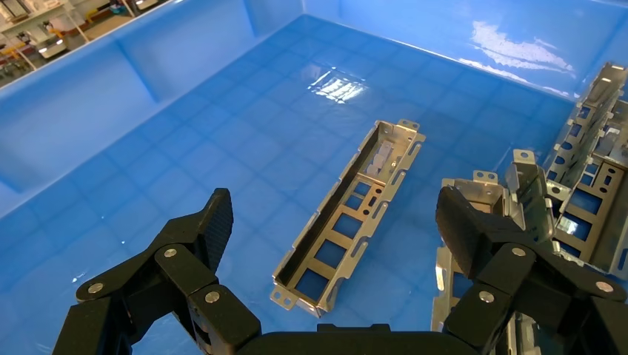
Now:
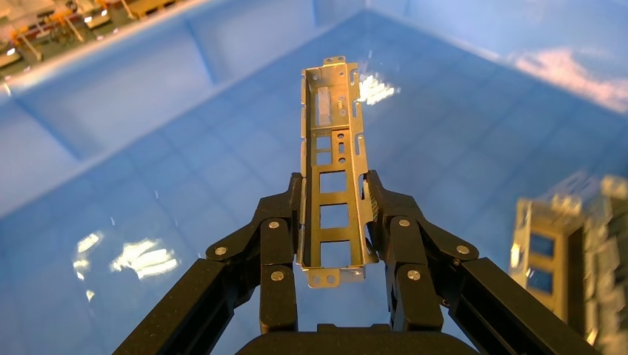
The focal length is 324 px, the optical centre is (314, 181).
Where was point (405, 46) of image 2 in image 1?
[342, 48]
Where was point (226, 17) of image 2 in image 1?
[160, 35]
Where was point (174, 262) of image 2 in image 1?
hidden
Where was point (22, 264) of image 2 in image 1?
out of view
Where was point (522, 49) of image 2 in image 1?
[448, 41]
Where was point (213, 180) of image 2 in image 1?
[160, 197]
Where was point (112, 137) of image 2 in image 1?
[53, 165]
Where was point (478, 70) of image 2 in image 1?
[411, 64]
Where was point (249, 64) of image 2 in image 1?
[192, 79]
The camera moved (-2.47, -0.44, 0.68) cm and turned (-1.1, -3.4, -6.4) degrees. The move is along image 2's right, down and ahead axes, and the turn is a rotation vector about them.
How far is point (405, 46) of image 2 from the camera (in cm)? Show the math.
Same point in image 1: (342, 48)
Lens distortion: small
Corrected for the turn = (342, 48) rotated by (1.1, 3.4, 6.4) degrees = (377, 45)
Parallax in x = 377 - 405 = -28 px
Pixels from centre = 377 - 314 = 63 px
Depth = (focal length * move right - pixels from centre * move ahead) / parallax = (324 * (-2.47) - 63 * 0.68) / (-28) = (-800.28 - 42.84) / (-28) = -843.12 / (-28) = 30.1 cm
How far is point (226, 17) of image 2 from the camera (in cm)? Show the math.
Same point in image 1: (160, 35)
Lens distortion: small
Corrected for the turn = (160, 35) rotated by (1.1, 3.4, 6.4) degrees = (199, 16)
Parallax in x = 199 - 226 = -27 px
Pixels from centre = 199 - 314 = -115 px
Depth = (focal length * move right - pixels from centre * move ahead) / parallax = (324 * (-2.47) - (-115) * 0.68) / (-27) = (-800.28 - (-78.2)) / (-27) = -722.08 / (-27) = 26.7 cm
